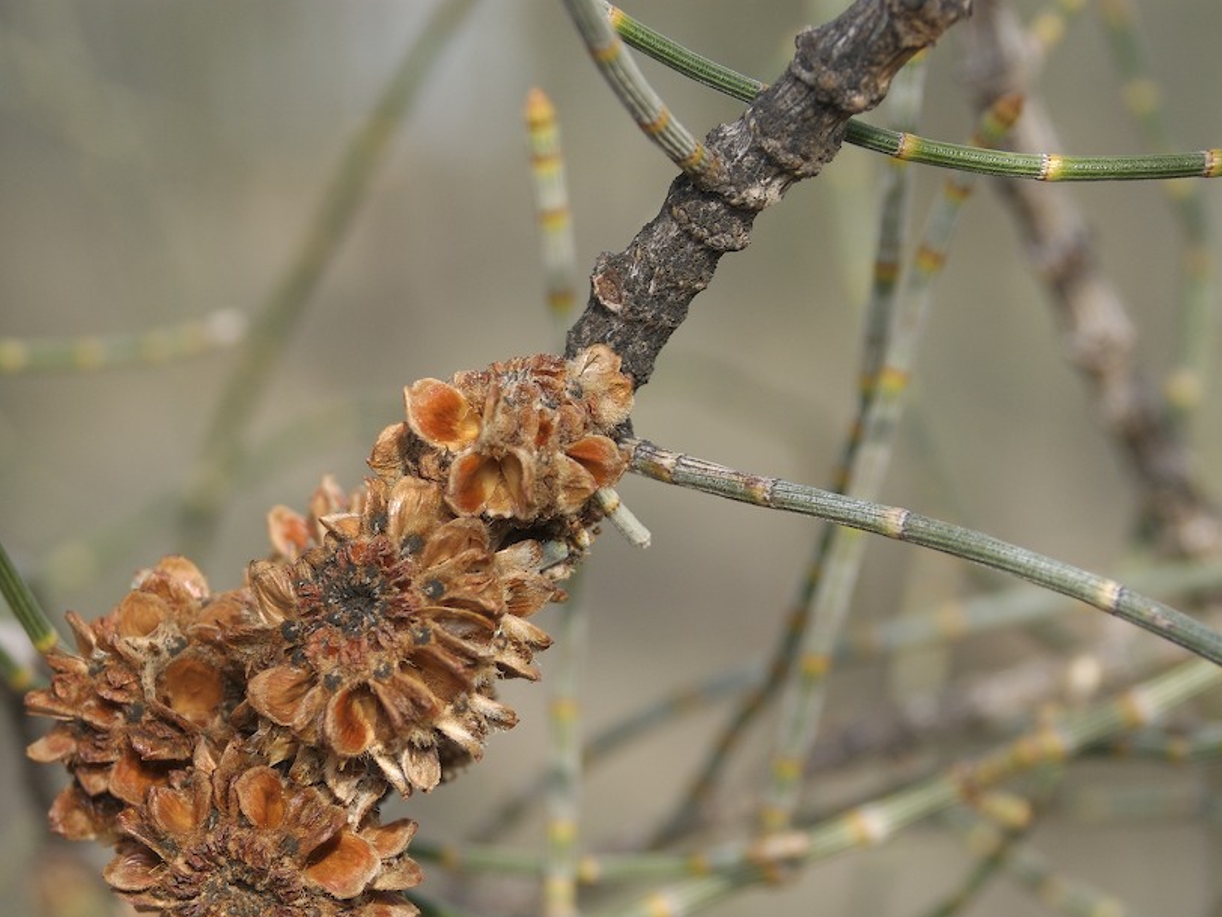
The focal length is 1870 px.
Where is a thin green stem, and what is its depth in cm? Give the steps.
Location: (826, 538)
Endpoints: (674, 840), (923, 54)
Size in the image = √((923 - 674)² + (840 - 54)²) = 824 px
Actual size ≈ 4.7 cm
Depth = focal length × actual size / size in the image = 1870 × 4.7 / 824 = 10.7 cm
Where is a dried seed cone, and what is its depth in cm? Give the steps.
Location: (393, 637)
Endpoints: (270, 738), (533, 542)
Size in the image = √((533 - 270)² + (738 - 542)²) = 328 px
Actual size ≈ 1.3 cm
Depth = focal length × actual size / size in the image = 1870 × 1.3 / 328 = 7.4 cm
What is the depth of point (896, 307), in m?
0.104
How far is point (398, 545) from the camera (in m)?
0.077
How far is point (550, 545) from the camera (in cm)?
8.0
